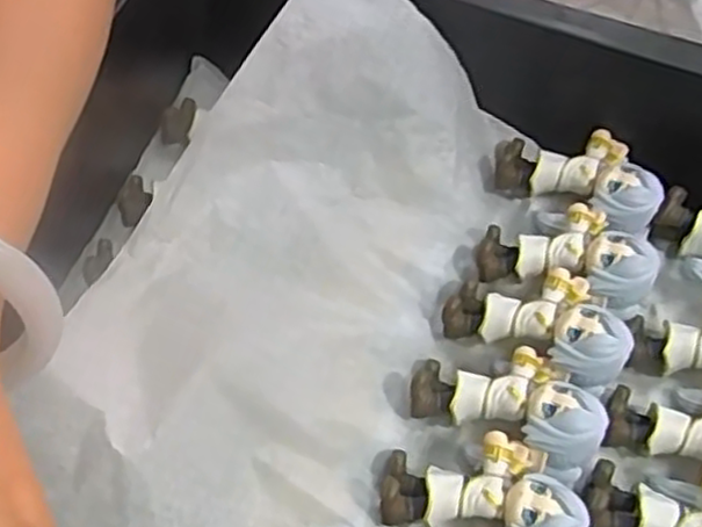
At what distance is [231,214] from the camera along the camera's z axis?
0.964ft

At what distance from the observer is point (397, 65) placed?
1.018 feet

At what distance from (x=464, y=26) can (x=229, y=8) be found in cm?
10.8

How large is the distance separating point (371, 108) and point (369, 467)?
0.14 metres

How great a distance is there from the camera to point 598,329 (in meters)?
0.28

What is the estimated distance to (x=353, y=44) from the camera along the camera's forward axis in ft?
0.99

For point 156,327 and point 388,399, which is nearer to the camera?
point 156,327

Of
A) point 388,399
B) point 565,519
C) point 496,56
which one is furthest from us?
point 496,56

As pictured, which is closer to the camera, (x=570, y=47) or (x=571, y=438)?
(x=571, y=438)

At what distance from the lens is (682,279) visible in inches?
13.30

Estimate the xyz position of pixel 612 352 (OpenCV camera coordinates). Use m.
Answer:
(0.087, 0.030, 0.277)

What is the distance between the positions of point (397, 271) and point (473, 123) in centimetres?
7.6

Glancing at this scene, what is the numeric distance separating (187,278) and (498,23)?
156 millimetres

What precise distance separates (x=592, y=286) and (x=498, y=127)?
3.57 inches

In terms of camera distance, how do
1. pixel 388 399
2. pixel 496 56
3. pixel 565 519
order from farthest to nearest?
pixel 496 56
pixel 388 399
pixel 565 519

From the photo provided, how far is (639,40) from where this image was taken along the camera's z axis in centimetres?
31.0

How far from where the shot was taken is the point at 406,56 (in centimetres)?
31.1

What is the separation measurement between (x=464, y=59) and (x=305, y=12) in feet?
0.23

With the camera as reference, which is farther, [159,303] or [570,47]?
[570,47]

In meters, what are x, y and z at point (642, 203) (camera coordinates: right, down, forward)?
(0.110, -0.023, 0.317)

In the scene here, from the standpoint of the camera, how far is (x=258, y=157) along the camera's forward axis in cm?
30.2

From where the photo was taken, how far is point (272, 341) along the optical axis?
26.1 cm

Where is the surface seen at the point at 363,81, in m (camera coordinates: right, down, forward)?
(0.004, -0.070, 0.308)
